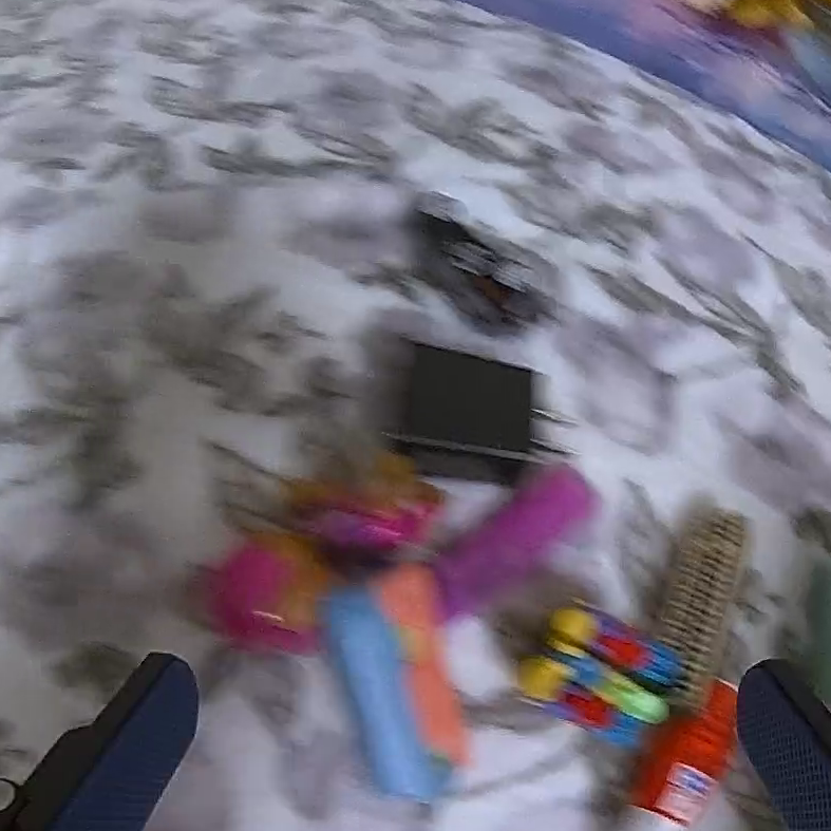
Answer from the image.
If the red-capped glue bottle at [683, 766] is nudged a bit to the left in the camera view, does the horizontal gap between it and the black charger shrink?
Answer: yes
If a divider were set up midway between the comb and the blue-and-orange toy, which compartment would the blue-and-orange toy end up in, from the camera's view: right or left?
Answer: left
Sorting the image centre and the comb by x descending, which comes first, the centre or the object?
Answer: the object
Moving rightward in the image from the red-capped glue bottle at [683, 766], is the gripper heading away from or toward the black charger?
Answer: away from
